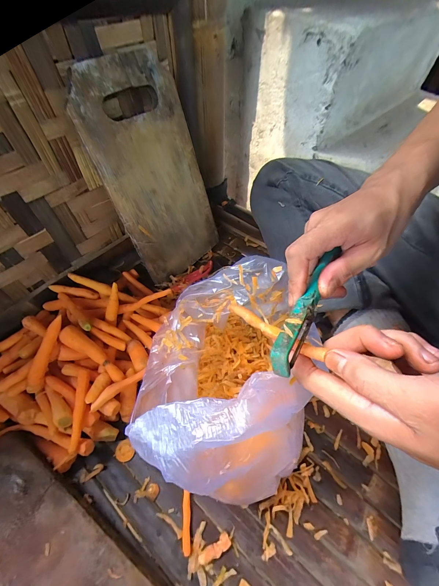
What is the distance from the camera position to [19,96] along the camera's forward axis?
26.0cm

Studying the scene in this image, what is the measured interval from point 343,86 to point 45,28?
0.729 metres

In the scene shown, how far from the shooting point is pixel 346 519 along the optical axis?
0.869ft

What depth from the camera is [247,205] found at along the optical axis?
3.754 ft

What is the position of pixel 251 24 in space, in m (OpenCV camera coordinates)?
(0.090, -0.746, 0.717)

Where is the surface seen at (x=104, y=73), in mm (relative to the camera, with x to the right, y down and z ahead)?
(-130, -249, 293)

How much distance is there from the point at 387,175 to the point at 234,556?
38.5 cm

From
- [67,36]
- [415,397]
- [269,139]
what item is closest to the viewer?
[415,397]

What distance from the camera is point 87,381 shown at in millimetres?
298

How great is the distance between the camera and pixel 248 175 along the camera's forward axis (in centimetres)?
108.3

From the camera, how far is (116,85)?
302 mm

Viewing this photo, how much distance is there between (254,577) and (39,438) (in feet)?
0.859

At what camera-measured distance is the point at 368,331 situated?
0.557 feet

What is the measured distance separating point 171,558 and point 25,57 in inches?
19.85

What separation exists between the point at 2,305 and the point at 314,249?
399 millimetres

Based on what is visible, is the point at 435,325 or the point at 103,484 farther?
the point at 435,325

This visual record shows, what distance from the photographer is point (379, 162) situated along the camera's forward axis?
0.825 metres

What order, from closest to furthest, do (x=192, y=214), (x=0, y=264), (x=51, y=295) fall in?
(x=0, y=264) → (x=51, y=295) → (x=192, y=214)

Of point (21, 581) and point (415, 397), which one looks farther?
point (21, 581)

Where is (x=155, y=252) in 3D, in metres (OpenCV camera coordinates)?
(-0.099, -0.063, 0.404)

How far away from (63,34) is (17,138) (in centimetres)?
11.3

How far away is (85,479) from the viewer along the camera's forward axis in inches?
11.27

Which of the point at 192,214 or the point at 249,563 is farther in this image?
the point at 192,214
